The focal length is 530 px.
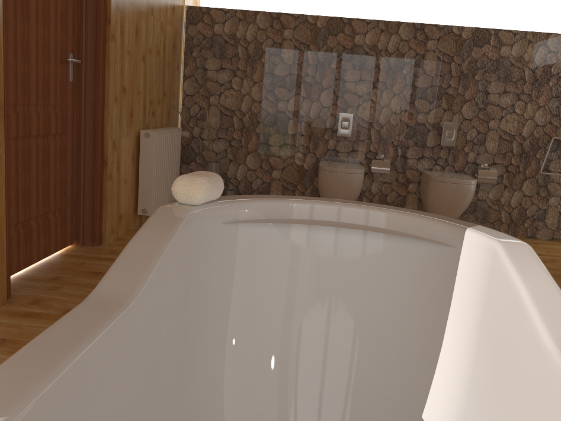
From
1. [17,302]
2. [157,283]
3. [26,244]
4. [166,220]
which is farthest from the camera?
[26,244]

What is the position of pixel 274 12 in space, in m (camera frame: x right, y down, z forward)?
(-0.05, -1.65, 4.38)

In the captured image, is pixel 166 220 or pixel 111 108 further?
pixel 111 108

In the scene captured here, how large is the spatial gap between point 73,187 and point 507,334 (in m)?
2.72

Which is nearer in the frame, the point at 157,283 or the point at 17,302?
the point at 157,283

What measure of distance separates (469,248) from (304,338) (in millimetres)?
522

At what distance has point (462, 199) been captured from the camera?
4069 millimetres

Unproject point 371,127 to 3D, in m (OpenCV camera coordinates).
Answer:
(0.78, -0.71, 4.48)

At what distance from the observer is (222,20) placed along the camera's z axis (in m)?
4.43

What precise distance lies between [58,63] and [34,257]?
104 cm

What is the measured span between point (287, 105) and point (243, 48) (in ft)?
1.98

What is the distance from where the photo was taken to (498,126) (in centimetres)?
438

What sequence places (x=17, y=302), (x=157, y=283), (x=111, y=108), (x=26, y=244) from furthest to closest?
(x=111, y=108) > (x=26, y=244) > (x=17, y=302) > (x=157, y=283)

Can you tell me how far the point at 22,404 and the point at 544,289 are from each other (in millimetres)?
906

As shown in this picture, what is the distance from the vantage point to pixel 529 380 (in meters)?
0.92

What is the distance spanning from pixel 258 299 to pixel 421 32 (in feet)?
11.6

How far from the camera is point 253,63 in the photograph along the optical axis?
447 cm

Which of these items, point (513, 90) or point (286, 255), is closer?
point (286, 255)

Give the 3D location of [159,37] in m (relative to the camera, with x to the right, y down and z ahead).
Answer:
(-0.90, -1.29, 3.92)

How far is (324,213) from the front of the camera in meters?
1.49

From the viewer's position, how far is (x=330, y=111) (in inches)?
177

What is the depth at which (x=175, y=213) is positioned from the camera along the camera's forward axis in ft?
3.98

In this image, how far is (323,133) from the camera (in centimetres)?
453
